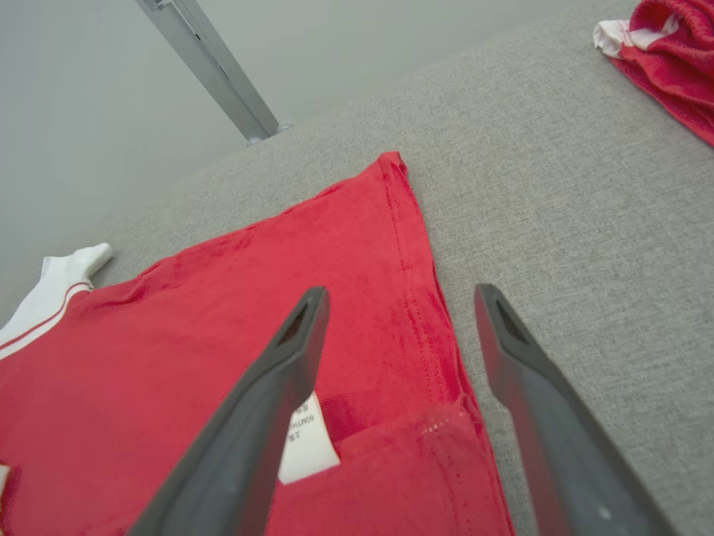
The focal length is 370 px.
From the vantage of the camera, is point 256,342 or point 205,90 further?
point 205,90

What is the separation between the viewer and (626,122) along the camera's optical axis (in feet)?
0.630

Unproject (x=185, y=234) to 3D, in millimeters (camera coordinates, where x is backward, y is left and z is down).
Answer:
(-320, 144, -29)

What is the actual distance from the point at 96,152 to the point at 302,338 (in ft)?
2.707

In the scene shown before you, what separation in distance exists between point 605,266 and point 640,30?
0.572ft

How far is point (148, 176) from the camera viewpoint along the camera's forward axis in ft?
2.503

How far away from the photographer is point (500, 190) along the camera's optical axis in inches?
7.90

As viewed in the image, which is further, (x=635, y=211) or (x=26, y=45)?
(x=26, y=45)

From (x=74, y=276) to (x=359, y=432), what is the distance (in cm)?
32.6

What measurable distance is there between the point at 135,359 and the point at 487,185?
0.247 m

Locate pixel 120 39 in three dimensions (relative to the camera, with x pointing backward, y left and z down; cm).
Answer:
(-56.9, 36.0, -34.8)

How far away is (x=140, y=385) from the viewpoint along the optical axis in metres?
0.232

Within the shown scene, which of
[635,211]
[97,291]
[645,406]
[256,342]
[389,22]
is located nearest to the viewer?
[645,406]

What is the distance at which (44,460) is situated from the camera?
23.4 centimetres

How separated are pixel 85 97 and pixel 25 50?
9.6cm

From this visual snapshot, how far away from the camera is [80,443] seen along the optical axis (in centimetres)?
22.8

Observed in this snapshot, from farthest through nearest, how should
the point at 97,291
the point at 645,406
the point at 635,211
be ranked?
the point at 97,291, the point at 635,211, the point at 645,406

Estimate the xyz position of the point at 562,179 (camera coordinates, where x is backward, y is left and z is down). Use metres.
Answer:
(-0.188, -0.111, -0.048)

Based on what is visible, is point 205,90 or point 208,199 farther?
point 205,90

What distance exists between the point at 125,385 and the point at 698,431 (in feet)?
0.952

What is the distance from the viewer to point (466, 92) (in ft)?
0.899

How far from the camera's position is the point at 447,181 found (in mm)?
222

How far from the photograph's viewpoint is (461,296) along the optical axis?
0.175 meters
